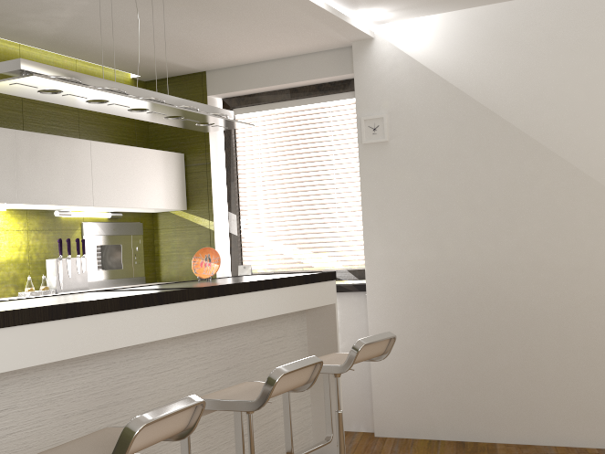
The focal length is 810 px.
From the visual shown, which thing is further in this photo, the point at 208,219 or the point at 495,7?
the point at 208,219

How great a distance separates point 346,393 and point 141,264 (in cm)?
184

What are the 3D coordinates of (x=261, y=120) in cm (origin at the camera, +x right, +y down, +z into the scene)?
(-31, -81, 617)

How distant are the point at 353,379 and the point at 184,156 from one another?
2.13 metres

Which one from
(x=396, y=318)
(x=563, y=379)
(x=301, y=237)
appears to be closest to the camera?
(x=563, y=379)

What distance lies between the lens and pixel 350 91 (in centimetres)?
581

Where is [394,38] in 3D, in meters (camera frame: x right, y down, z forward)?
(0.61, -1.25, 5.36)

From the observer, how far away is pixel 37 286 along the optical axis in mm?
5229

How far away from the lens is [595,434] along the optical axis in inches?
189

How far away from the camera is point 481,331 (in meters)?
5.10

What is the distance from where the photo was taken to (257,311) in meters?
4.10

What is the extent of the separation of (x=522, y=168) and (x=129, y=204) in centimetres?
263

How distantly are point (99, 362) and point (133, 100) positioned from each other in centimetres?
116

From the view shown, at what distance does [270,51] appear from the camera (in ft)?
18.5

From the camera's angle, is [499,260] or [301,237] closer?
[499,260]

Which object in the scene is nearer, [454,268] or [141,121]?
[454,268]

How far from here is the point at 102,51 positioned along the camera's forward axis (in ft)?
17.7

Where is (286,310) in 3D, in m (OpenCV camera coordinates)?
(-0.09, 0.45, 4.37)

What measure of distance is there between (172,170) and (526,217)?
8.58 ft

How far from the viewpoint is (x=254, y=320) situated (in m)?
4.06

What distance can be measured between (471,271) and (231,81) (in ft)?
7.55

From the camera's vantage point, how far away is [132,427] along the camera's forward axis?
2156mm

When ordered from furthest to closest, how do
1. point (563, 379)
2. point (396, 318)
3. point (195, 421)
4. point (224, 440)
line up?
point (396, 318)
point (563, 379)
point (224, 440)
point (195, 421)
